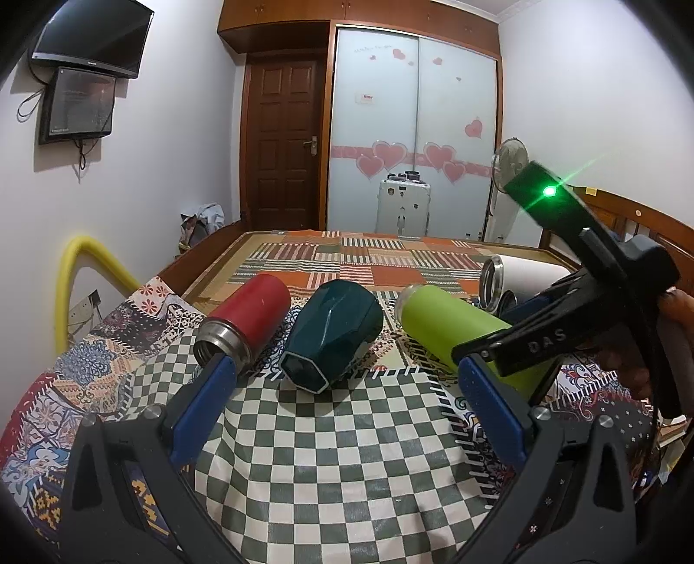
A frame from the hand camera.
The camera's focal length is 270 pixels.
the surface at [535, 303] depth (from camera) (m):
0.19
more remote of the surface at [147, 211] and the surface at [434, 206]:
surface at [434, 206]
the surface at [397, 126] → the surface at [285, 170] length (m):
1.24
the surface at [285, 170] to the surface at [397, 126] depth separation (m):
0.67
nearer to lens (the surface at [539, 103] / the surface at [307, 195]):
surface at [539, 103]
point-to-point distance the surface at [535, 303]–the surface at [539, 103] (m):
2.13
